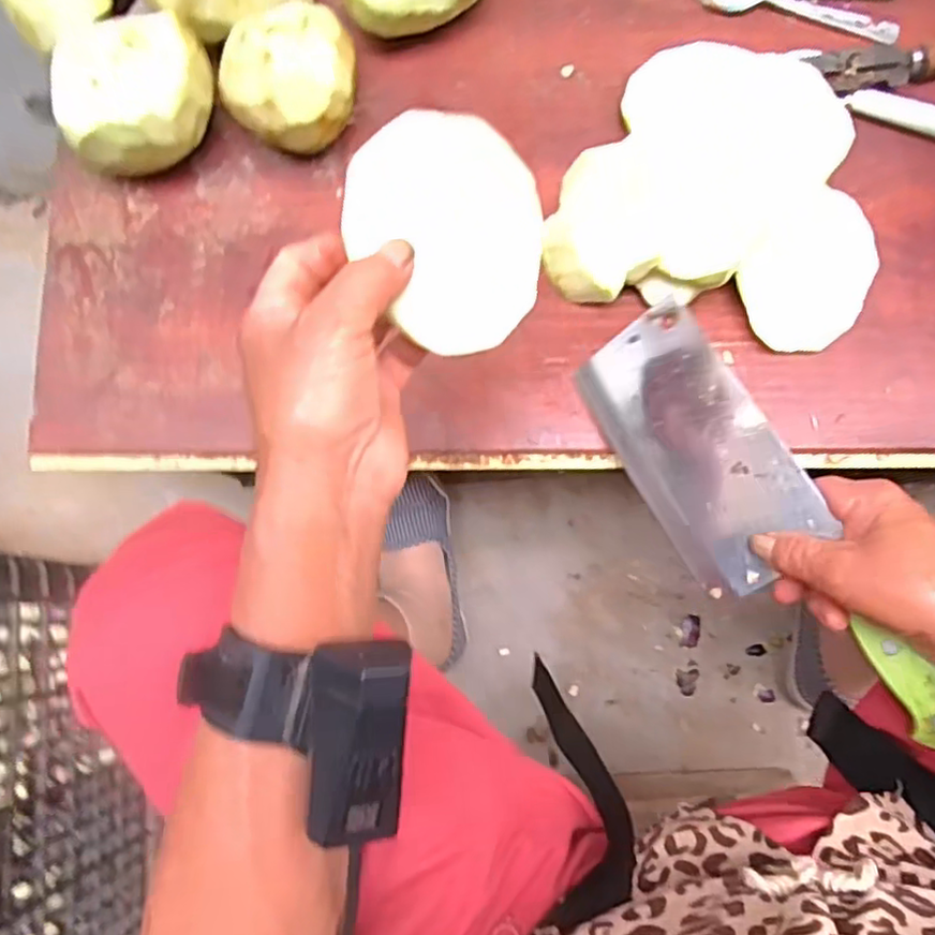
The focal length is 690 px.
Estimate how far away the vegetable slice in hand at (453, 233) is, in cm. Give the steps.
Opposite edges: (444, 111), (445, 357)
Actual span ≈ 10.6 cm
Apparent span = sqrt((445 - 444)^2 + (357 - 111)^2) = 246 px
Distance = focal length * actual span / apparent span = 690 * 10.6 / 246 = 29.7 cm
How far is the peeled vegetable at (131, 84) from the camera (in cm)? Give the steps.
Opposite edges: (130, 15), (130, 178)
Actual span ≈ 10.9 cm
Apparent span = 178 - 15 = 163 px
Distance = focal length * actual span / apparent span = 690 * 10.9 / 163 = 46.1 cm
